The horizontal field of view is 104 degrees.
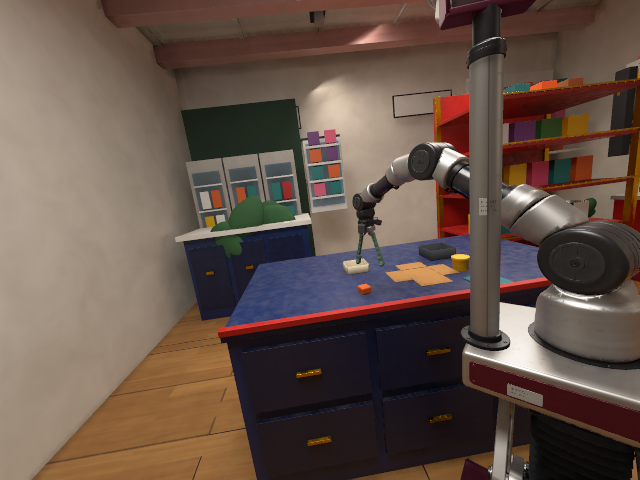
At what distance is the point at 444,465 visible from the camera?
3.801ft

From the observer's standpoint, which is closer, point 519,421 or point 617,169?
point 519,421

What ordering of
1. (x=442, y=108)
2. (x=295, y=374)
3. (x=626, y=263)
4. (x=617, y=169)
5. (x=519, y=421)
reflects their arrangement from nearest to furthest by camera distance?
1. (x=626, y=263)
2. (x=295, y=374)
3. (x=519, y=421)
4. (x=442, y=108)
5. (x=617, y=169)

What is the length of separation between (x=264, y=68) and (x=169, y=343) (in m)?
3.990

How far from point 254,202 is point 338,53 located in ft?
9.769

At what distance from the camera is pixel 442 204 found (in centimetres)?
316.6

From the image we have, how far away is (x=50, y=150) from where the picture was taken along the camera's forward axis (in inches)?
66.61

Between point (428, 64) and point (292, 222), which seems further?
point (428, 64)

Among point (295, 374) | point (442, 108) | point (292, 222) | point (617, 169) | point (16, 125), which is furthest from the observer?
point (617, 169)

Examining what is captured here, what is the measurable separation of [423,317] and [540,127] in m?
2.686

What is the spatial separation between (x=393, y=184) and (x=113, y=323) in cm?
238.5

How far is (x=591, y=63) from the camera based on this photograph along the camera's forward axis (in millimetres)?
3770

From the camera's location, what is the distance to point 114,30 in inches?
99.97

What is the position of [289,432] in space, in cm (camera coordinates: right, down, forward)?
(-12.8, 80.5, 105.6)

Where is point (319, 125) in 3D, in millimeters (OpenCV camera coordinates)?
(-8, -1872, 4125)

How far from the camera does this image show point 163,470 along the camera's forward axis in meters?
1.296

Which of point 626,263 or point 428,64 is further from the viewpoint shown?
point 428,64

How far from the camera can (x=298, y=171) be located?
13.252 feet

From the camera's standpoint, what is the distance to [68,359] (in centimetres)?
161.7

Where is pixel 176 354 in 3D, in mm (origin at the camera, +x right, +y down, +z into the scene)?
(-1311, 1046, 2306)

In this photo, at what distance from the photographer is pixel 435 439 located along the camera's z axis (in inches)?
44.36

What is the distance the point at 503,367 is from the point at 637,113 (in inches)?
133.22

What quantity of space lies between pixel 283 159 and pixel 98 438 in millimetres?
2974
